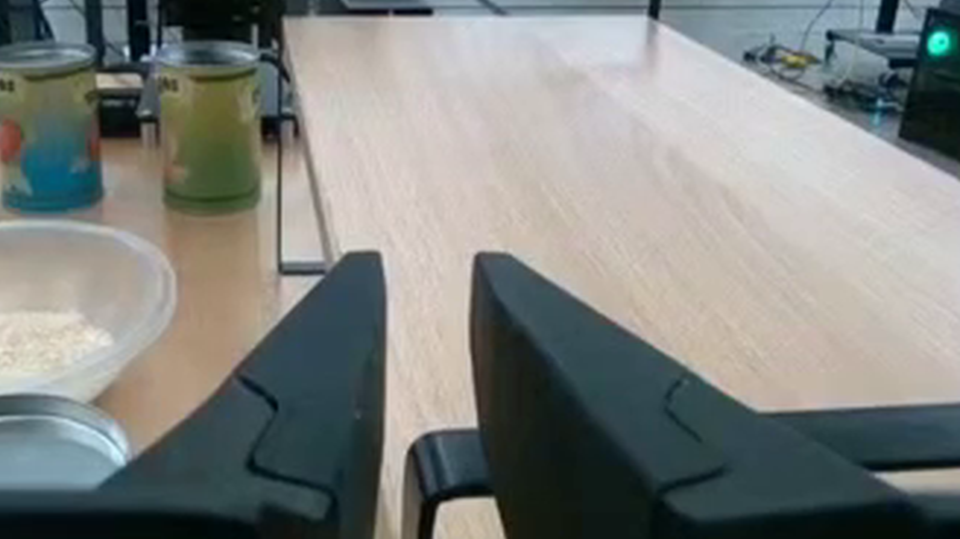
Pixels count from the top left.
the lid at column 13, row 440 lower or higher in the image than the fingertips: lower
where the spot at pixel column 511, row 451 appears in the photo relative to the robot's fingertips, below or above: below
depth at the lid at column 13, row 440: 239mm
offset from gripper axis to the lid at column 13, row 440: left by 96mm; down by 98mm
